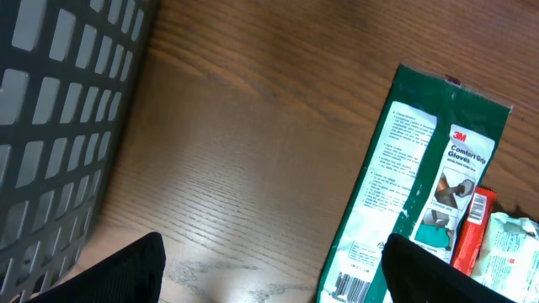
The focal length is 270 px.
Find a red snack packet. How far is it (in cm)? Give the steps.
Position in the image: (474, 226)
Edges: (462, 227), (483, 233)
Span in the image = √((483 - 462)² + (233 - 227)²) = 22 px
Actual span ≈ 2.3 cm
Distance = focal length · actual span / span in the image = 270 · 2.3 / 22 = 28.2 cm
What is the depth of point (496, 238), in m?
0.29
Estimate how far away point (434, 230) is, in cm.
29.5
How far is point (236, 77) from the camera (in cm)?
28.9
